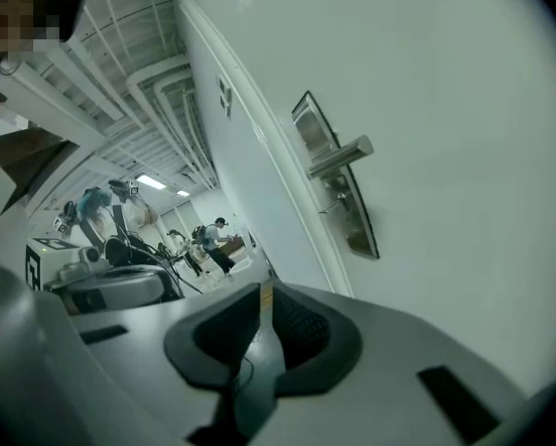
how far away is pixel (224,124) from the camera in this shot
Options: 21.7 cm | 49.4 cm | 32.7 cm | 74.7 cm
74.7 cm
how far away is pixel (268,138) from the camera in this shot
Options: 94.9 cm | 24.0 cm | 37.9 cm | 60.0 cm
37.9 cm
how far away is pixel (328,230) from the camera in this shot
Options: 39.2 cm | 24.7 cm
39.2 cm
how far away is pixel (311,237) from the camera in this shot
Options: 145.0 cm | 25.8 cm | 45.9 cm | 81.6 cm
45.9 cm
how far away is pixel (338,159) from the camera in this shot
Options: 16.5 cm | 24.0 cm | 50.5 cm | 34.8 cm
16.5 cm
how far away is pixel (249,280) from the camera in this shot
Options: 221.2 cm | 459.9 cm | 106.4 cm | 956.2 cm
221.2 cm
